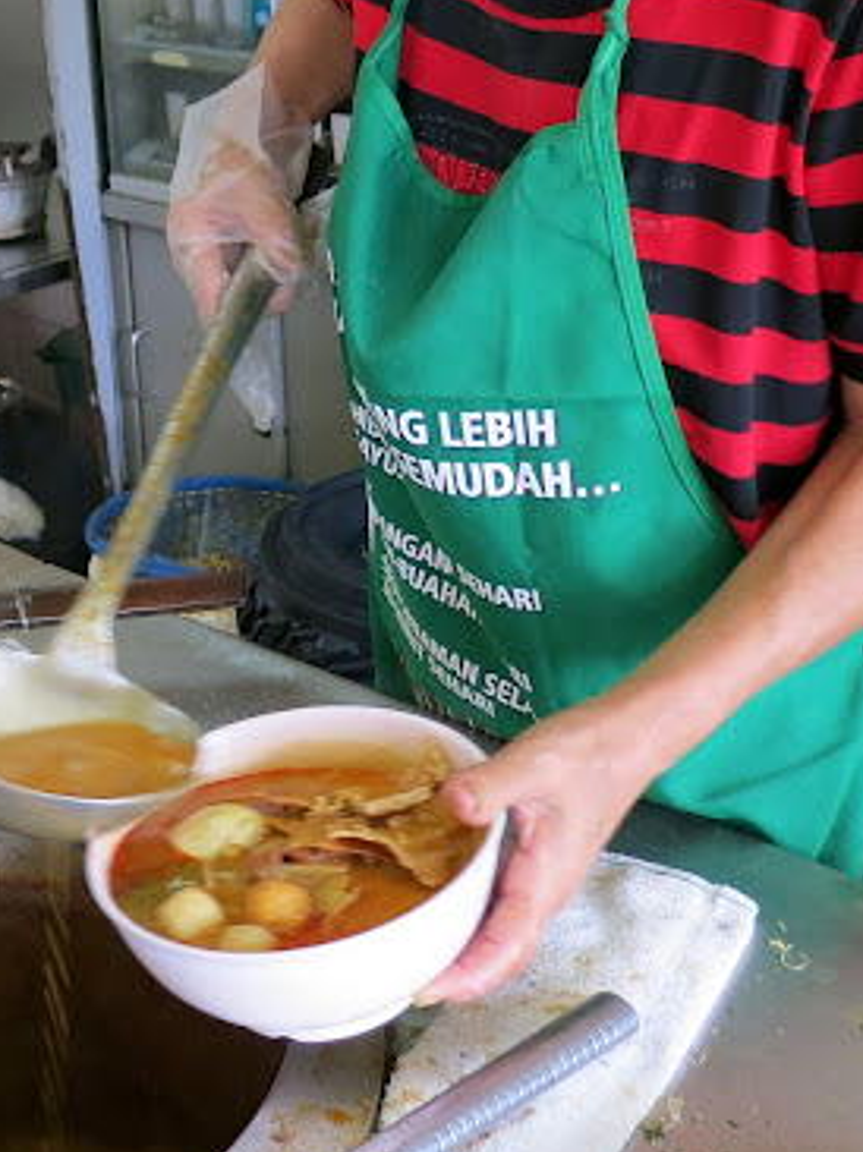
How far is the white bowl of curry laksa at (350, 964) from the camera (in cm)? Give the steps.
Edges: (84, 873), (498, 873)
True span ≈ 21.4 cm
Apparent span = 498 − 84 = 414 px
Focal length ≈ 1740 px
Depth = focal length × true span ÷ apparent span = 1740 × 21.4 ÷ 414 = 89.9 cm
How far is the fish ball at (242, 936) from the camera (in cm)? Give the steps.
Edges: (216, 942), (276, 944)
True span ≈ 2.9 cm
Apparent span = √((276 − 216)² + (944 − 942)²) = 60 px
Depth = focal length × true span ÷ apparent span = 1740 × 2.9 ÷ 60 = 84.1 cm
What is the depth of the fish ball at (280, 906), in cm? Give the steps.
Edges: (247, 906), (312, 906)
True span ≈ 3.3 cm
Apparent span = 312 − 247 = 65 px
Depth = focal length × true span ÷ apparent span = 1740 × 3.3 ÷ 65 = 88.3 cm
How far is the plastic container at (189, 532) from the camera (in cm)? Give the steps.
Edges: (86, 525), (282, 508)
True span ≈ 34.3 cm
Apparent span = √((282 − 86)² + (525 − 508)²) = 197 px
Depth = focal length × true span ÷ apparent span = 1740 × 34.3 ÷ 197 = 303.0 cm
